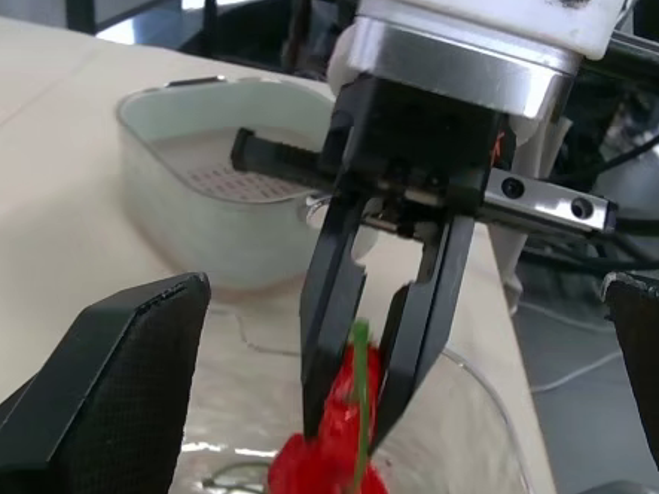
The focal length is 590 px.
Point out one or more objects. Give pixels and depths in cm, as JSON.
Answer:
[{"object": "colander", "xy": [213, 228], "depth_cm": 31.9}]

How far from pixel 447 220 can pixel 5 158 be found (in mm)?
392

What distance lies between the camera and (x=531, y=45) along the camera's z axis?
11.3cm

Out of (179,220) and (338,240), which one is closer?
(338,240)

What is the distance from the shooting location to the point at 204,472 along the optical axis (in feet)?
0.843

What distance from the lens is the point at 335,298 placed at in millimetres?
167

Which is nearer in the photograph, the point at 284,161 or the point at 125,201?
the point at 284,161

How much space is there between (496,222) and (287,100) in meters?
0.325

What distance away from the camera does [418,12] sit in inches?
4.48

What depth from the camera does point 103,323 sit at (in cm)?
7.3

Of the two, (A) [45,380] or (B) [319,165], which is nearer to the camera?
(A) [45,380]

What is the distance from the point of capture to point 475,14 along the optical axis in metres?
0.109

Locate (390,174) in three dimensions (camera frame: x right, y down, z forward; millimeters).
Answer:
(16, -19, 151)

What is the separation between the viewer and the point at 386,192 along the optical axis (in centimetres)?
15.9

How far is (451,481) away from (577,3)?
0.229 m

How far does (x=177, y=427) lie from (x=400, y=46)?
0.084 meters

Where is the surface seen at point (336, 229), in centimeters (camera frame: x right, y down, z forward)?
(0.2, -0.5, 16.6)

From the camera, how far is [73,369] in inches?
2.57
